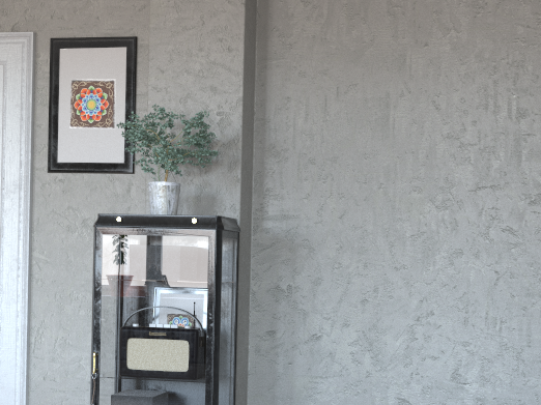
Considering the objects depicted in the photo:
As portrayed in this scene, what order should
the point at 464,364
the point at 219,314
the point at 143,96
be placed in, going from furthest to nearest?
the point at 143,96, the point at 464,364, the point at 219,314

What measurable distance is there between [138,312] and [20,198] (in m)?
1.18

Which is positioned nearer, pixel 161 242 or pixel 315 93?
pixel 161 242

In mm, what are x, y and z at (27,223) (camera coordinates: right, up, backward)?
(-1221, -109, -4727)

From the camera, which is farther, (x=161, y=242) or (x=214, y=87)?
(x=214, y=87)

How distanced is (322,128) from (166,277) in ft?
3.58

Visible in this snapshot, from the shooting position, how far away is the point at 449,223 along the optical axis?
4.25 meters

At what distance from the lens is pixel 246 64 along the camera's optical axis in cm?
436

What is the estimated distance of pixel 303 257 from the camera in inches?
173

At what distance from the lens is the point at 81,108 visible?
471 cm

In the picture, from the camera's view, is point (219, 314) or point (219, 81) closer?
point (219, 314)

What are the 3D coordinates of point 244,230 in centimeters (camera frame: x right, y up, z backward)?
(-12, -13, -435)

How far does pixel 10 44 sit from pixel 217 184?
137 cm

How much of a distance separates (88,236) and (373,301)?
4.83 feet

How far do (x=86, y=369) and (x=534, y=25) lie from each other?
2.73m

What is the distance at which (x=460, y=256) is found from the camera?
4.22 meters

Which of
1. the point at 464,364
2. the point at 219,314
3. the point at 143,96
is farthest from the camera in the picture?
the point at 143,96

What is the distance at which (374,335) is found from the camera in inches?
169

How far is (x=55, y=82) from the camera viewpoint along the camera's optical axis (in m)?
4.75

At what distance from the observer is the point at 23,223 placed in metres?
4.73

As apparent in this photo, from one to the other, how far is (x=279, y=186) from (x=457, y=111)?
3.01ft

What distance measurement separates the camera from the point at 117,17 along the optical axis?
4.71m

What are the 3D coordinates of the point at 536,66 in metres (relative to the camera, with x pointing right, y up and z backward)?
(1.22, 0.62, -4.20)
